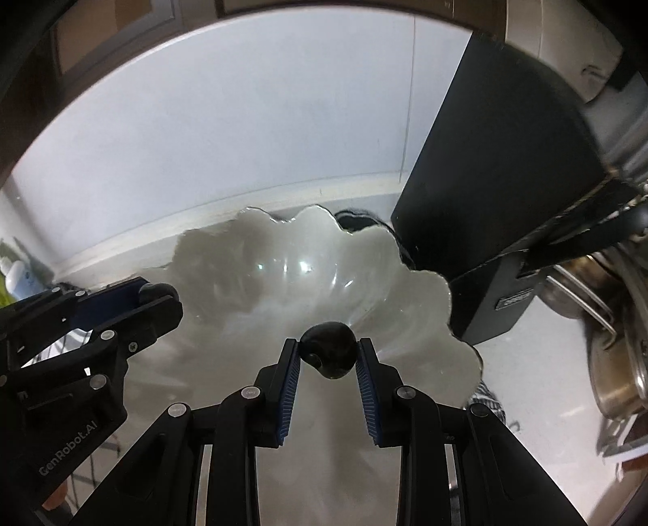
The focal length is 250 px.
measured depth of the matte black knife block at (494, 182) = 10.4 centimeters
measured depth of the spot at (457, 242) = 15.4 centimeters
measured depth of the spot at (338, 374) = 11.3 centimeters
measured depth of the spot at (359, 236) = 20.5 centimeters
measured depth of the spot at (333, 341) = 11.2 centimeters
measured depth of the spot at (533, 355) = 18.9 centimeters
